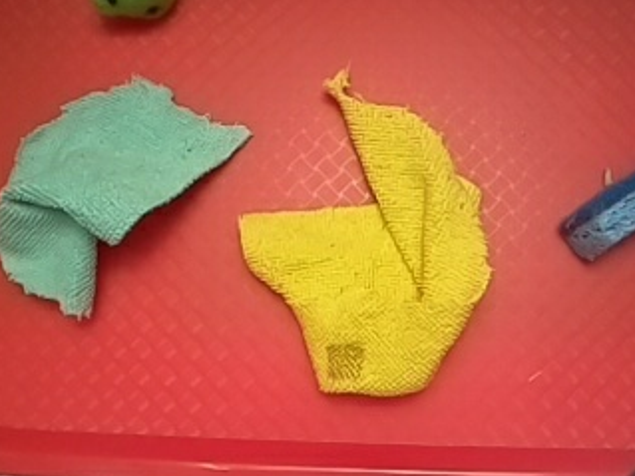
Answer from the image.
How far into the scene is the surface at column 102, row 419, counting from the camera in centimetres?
28.3 centimeters
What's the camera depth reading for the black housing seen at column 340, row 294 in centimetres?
black housing not found
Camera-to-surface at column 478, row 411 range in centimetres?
27.3 centimeters
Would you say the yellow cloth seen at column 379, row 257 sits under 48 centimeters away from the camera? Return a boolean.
true
